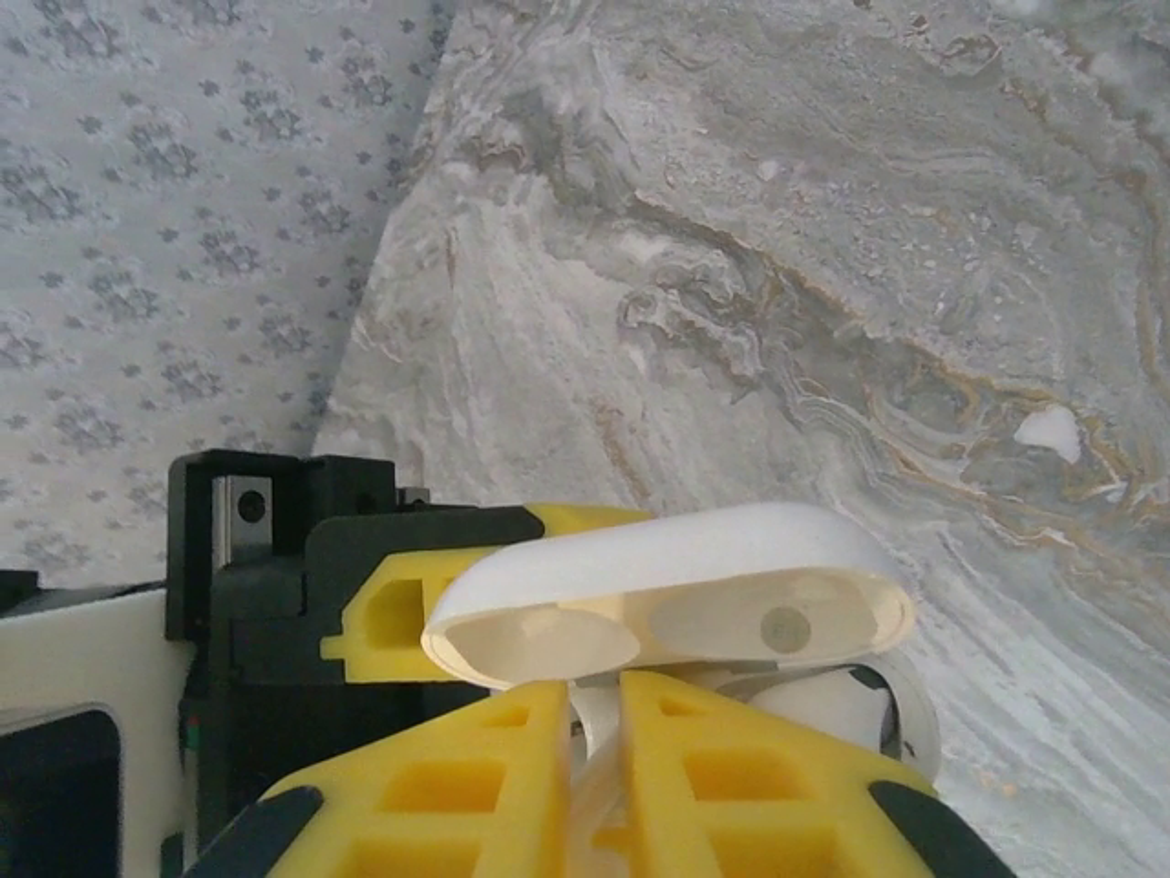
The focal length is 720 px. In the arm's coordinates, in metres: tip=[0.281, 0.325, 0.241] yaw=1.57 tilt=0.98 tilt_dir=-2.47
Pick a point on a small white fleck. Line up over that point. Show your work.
Small white fleck: at (1053, 434)
Going straight down, the gripper lands at: (603, 708)
Gap right in the image ≈ 0.020 m
Gap up in the image ≈ 0.074 m
Image right, in the arm's axes = (cos(yaw), sin(yaw)) = (cos(1.57), sin(1.57)) = (0.001, 1.000)
Image up, in the arm's axes = (-sin(yaw), cos(yaw)) = (-1.000, 0.001)
Move = gap right · image right + gap up · image up = 0.020 · (0.001, 1.000) + 0.074 · (-1.000, 0.001) = (-0.074, 0.020) m
New position = tip + move = (0.281, 0.325) + (-0.074, 0.020) = (0.207, 0.345) m
Distance to move = √((-0.074)² + 0.020²) = 0.077 m
Lined up already (within 0.02 m)? 0.077 ≥ 0.02, so no
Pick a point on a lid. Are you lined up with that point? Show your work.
Lid: at (677, 586)
Going straight down, the gripper lands at: (603, 708)
Gap right in the image ≈ 0.019 m
Gap up in the image ≈ 0.015 m
Image right, in the arm's axes = (cos(yaw), sin(yaw)) = (cos(1.57), sin(1.57)) = (0.001, 1.000)
Image up, in the arm's axes = (-sin(yaw), cos(yaw)) = (-1.000, 0.001)
Move = gap right · image right + gap up · image up = 0.019 · (0.001, 1.000) + 0.015 · (-1.000, 0.001) = (-0.015, 0.019) m
New position = tip + move = (0.281, 0.325) + (-0.015, 0.019) = (0.266, 0.344) m
Distance to move = √((-0.015)² + 0.019²) = 0.024 m
Lined up (within 0.02 m)? 0.024 ≥ 0.02, so no
